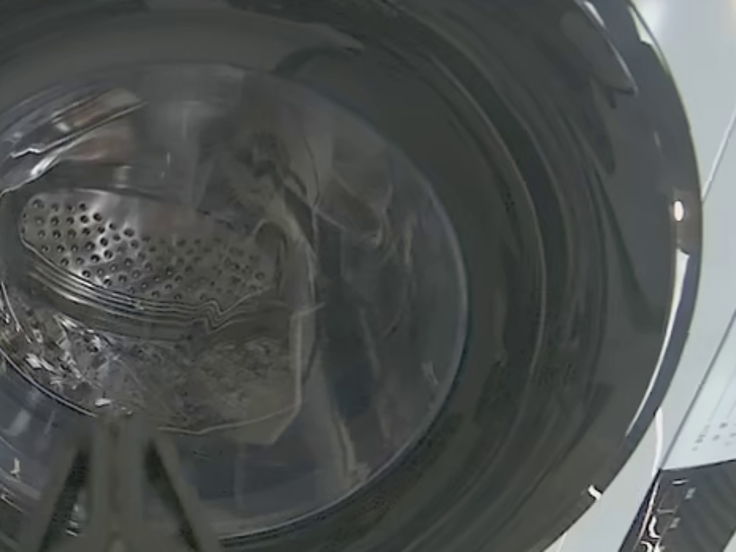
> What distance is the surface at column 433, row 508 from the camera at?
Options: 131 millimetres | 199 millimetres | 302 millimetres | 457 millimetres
457 millimetres
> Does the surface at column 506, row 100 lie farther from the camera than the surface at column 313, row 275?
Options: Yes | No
No
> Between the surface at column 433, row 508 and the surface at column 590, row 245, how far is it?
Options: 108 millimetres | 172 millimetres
172 millimetres
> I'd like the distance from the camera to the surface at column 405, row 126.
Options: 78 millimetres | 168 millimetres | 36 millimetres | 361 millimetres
361 millimetres
